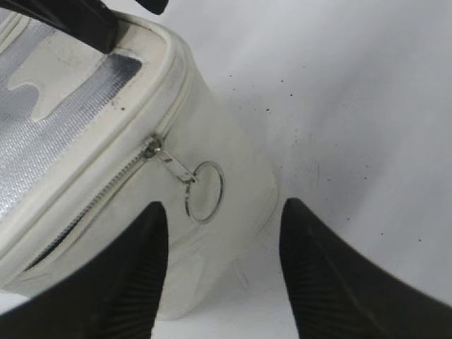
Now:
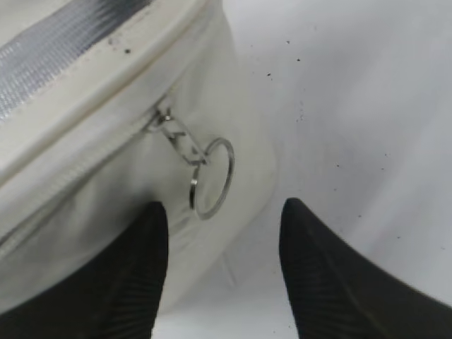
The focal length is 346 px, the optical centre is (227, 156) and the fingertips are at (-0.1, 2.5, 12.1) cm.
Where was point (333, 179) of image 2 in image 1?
[327, 190]
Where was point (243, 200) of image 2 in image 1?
[246, 212]
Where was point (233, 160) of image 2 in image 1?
[223, 176]
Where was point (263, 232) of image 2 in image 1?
[269, 240]
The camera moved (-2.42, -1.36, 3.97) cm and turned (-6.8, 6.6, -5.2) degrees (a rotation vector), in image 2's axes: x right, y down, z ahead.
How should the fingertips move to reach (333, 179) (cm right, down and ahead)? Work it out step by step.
Match in image 1: (327, 190)
Lens distortion: small
Without the rotation = (327, 190) rotated by (6.8, -6.6, 5.2) degrees = (283, 155)
Disparity in x = 283 − 333 = -50 px
Pixels from centre = 283 − 227 = 56 px
Depth = (focal length × move right − pixels from centre × move ahead) / disparity = (346 × (-2.42) − 56 × 3.97) / (-50) = (-837.32 − 222.32) / (-50) = -1059.64 / (-50) = 21.2 cm
Right of the camera = (x − centre x) × depth / focal length = (333 − 227) × 21.2 / 346 = 6.5 cm
Down from the camera = (y − centre y) × depth / focal length = (179 − 156) × 21.2 / 346 = 1.4 cm
From the fingertips = (right, down, depth) − fingertips = (6.5, 1.4, 21.2) − (-0.1, 2.5, 12.1) = (6.6, -1.1, 9.1) cm
Between the fingers? no
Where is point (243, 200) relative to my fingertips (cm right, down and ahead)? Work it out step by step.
Match in image 1: (246, 212)
Lens distortion: small
Without the rotation = (246, 212) rotated by (6.8, -6.6, 5.2) degrees = (203, 170)
Disparity in x = 203 − 243 = -40 px
Pixels from centre = 203 − 227 = -24 px
Depth = (focal length × move right − pixels from centre × move ahead) / disparity = (346 × (-2.42) − (-24) × 3.97) / (-40) = (-837.32 − (-95.28)) / (-40) = -742.04 / (-40) = 18.6 cm
Right of the camera = (x − centre x) × depth / focal length = (243 − 227) × 18.6 / 346 = 0.9 cm
Down from the camera = (y − centre y) × depth / focal length = (200 − 156) × 18.6 / 346 = 2.4 cm
From the fingertips = (right, down, depth) − fingertips = (0.9, 2.4, 18.6) − (-0.1, 2.5, 12.1) = (1.0, -0.1, 6.5) cm
Between the fingers? no
